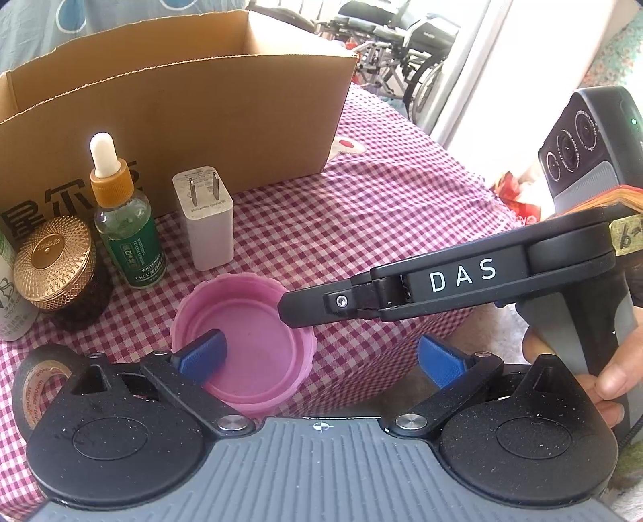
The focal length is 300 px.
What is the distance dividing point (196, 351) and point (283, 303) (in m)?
0.050

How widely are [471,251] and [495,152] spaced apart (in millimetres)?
1154

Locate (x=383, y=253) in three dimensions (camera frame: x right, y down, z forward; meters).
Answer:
(0.044, -0.008, 0.218)

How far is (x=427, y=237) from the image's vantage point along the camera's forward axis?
0.791ft

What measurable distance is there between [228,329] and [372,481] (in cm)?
12.6

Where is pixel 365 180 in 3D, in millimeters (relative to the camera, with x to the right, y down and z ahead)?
(39, -78, 268)

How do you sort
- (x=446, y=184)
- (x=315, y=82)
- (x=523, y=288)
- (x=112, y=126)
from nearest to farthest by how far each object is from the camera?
(x=523, y=288), (x=112, y=126), (x=315, y=82), (x=446, y=184)

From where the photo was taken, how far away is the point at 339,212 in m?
0.230

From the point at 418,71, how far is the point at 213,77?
1282 mm

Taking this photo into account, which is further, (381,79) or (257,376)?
(381,79)

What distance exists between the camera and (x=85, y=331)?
132mm

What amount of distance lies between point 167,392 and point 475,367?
95 mm

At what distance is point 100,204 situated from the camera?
0.108 meters

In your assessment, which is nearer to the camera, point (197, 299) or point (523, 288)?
point (523, 288)

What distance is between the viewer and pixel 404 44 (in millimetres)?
934

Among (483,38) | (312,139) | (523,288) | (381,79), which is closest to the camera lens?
(523,288)

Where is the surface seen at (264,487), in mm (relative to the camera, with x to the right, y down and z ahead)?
(-10, 37, 40)

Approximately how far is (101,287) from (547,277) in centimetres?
20.0

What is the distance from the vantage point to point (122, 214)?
117 millimetres

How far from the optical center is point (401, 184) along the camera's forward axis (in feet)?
0.914

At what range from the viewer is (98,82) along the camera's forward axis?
94 mm

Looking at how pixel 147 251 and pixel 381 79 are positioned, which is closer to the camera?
pixel 147 251

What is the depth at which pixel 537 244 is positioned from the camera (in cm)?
6.8
